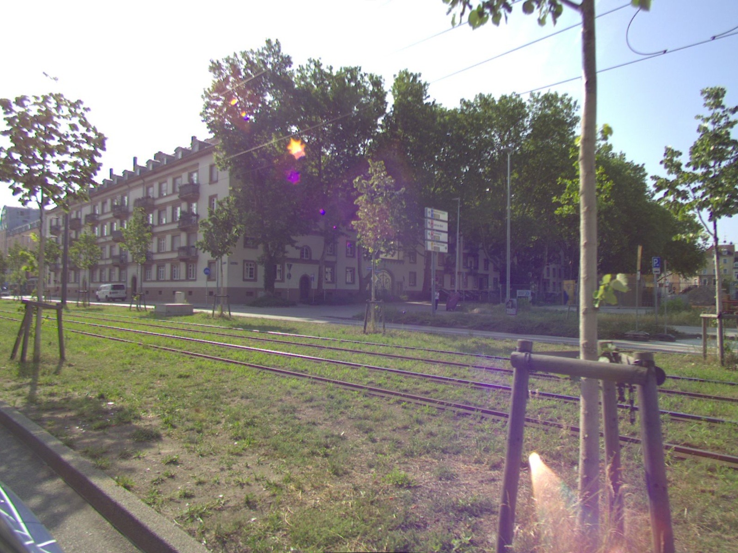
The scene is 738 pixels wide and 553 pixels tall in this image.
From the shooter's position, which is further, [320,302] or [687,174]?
[320,302]

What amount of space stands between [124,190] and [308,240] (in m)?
28.3

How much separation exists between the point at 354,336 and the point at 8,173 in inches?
356

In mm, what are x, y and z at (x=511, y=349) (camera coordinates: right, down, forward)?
(3779, 1886, 12169)

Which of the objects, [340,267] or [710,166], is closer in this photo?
[710,166]

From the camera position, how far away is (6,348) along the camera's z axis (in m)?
10.3

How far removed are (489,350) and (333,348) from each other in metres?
3.95

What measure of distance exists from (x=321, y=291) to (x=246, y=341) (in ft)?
104

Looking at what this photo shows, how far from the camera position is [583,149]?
7.72 feet

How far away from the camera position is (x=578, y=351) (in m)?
11.6

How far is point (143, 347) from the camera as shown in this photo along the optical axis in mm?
11510

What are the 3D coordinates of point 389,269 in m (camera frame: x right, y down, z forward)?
(2.68, -0.94, 61.36)

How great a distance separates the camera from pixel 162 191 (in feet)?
177

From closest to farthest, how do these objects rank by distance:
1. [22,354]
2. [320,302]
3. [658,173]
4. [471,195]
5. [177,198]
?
[22,354], [658,173], [320,302], [471,195], [177,198]

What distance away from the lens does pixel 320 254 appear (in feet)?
172

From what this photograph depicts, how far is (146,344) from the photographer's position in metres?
11.5

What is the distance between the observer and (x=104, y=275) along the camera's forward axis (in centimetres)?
6609

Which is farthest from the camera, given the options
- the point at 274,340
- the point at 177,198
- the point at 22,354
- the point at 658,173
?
the point at 177,198

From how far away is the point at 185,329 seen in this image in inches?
690

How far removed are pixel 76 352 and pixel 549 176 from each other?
50.5 metres

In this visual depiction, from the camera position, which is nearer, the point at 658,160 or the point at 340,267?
the point at 658,160

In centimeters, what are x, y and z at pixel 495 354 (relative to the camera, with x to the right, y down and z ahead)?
(299, 179, 1091)

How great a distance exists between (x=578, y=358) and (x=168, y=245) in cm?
5023
